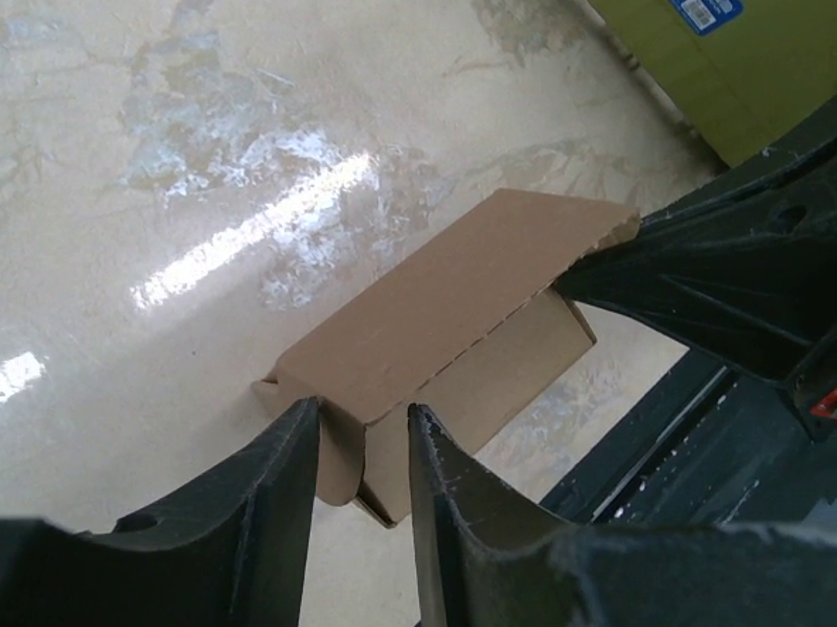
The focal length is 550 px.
**Left or right: which lateral move takes the gripper away from the blue sticker?
(A) left
(B) right**
(A) left

**Is the blue sticker closer to the camera or farther from it than the box at (463, 331)?
(A) farther
(B) closer**
(A) farther

**Which direction in the image, down or up, should the blue sticker be moved toward the box at (463, 331)?
(A) up
(B) down**
(B) down

**With the box at (463, 331) as the goal, is the required motion of the blue sticker to the left or to the right in the image?
(A) right
(B) left**
(B) left

